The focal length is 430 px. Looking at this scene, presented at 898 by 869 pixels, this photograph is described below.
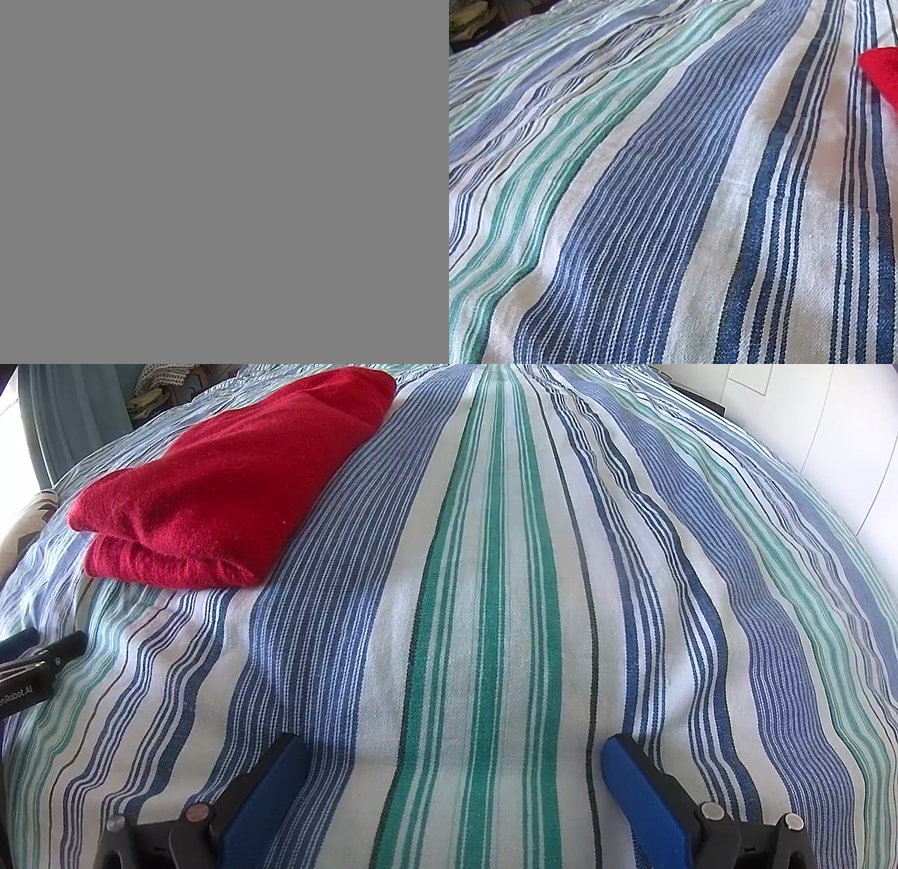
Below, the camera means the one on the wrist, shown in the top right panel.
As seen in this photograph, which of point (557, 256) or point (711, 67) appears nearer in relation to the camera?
point (557, 256)

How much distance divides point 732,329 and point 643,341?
0.03 metres

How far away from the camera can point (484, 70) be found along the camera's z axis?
59.1 centimetres

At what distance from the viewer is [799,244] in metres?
0.12

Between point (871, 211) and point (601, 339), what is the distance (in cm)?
8.9

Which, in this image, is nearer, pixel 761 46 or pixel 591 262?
pixel 591 262

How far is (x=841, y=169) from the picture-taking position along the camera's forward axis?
0.15 meters

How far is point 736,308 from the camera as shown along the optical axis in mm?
108

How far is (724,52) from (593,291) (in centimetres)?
20.6

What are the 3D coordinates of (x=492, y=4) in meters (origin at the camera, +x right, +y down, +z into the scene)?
(-0.901, -0.883, 1.834)

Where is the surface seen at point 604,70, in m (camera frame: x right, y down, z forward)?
(-0.056, -0.088, 0.331)

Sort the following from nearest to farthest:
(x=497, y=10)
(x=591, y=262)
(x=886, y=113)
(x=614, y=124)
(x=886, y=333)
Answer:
(x=886, y=333) < (x=591, y=262) < (x=886, y=113) < (x=614, y=124) < (x=497, y=10)

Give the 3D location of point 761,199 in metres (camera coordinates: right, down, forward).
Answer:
(0.029, 0.006, 0.144)

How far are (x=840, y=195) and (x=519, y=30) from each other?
104.6 cm

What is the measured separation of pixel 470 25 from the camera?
1.74 meters

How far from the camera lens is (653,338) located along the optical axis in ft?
0.36

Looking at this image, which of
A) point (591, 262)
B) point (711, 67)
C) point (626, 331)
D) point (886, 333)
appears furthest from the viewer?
point (711, 67)

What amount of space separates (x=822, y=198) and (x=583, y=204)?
0.09 metres

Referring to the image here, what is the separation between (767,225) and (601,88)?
0.637 feet

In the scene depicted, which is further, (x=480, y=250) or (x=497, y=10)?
(x=497, y=10)

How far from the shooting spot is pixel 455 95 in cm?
50.4

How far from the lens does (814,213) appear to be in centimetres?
13.0

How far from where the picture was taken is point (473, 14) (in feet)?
5.75
